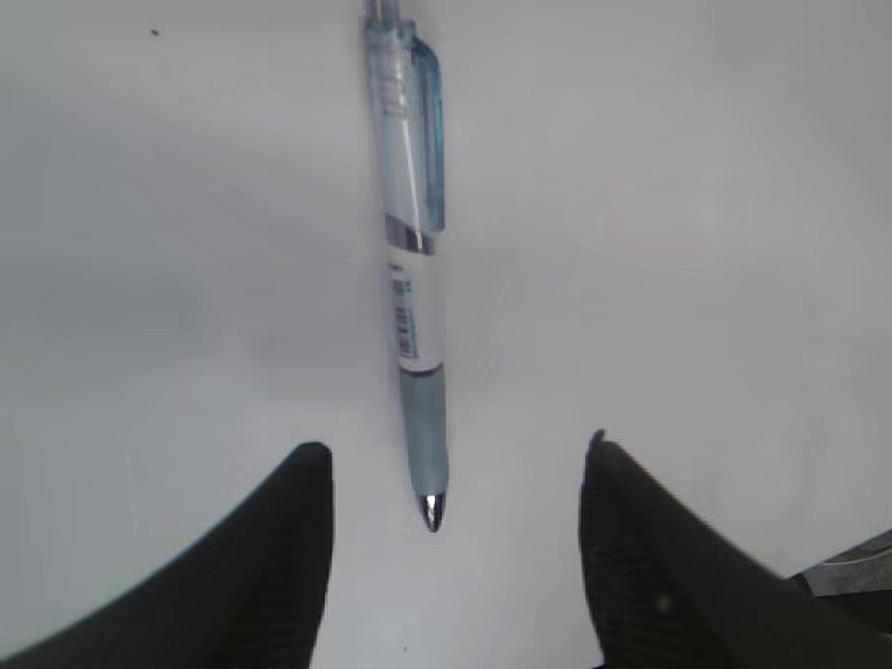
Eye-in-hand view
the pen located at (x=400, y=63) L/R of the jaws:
Left
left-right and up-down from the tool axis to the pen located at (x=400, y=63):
1.2 cm to the left; 7.0 cm up
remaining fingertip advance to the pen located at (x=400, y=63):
5.6 cm
